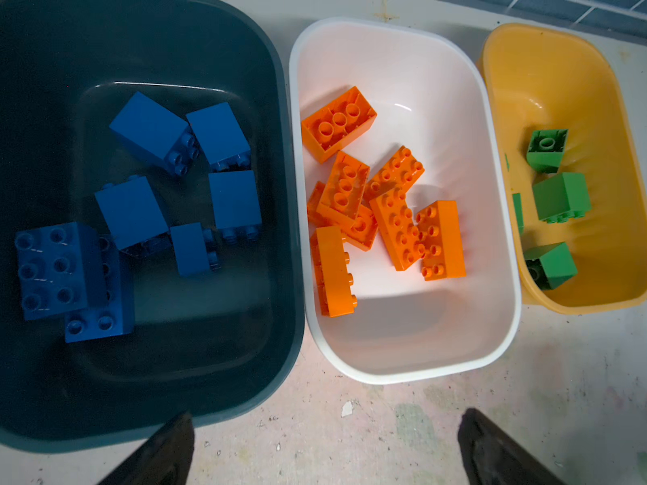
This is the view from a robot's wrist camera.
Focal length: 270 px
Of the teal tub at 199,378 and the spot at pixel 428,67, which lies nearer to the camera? It's the teal tub at 199,378.
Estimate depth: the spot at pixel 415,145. 283 millimetres.
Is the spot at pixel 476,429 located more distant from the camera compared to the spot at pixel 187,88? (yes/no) no
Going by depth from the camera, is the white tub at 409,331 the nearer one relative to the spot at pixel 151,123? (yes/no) no
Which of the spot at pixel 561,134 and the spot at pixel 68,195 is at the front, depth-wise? The spot at pixel 68,195, by the look of it.
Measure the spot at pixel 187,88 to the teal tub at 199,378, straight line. Looks like 215 millimetres.
